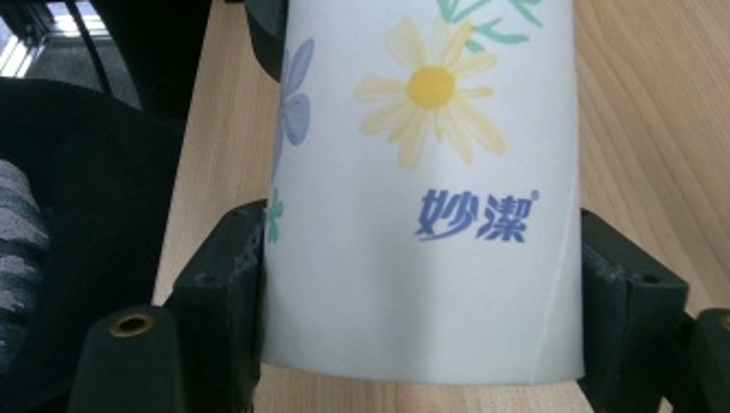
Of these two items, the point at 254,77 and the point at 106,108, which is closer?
the point at 254,77

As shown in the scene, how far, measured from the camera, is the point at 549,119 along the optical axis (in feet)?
0.228

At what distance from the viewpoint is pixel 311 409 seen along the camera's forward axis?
0.515ft

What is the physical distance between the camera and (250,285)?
7.4 centimetres

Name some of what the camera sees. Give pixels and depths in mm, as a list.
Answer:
- yellow daisy (429,90): 65 mm

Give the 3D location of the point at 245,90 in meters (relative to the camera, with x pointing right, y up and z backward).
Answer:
(-0.060, 0.059, -0.239)

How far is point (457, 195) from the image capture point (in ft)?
0.210

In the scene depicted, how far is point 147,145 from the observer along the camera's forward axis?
0.278 meters

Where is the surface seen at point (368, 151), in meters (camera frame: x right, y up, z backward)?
(0.000, 0.008, -0.066)

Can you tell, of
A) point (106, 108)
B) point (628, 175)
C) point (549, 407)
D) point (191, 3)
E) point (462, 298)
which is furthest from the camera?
point (191, 3)

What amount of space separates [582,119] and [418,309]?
0.657 feet

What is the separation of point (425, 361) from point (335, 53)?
1.78 inches

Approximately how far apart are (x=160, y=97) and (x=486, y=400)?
1.385ft

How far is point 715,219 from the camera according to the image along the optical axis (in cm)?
19.8

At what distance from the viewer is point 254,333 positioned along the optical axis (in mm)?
76

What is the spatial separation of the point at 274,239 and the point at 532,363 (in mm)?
42

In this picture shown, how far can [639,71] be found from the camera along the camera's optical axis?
24.9 centimetres

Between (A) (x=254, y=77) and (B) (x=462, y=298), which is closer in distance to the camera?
(B) (x=462, y=298)
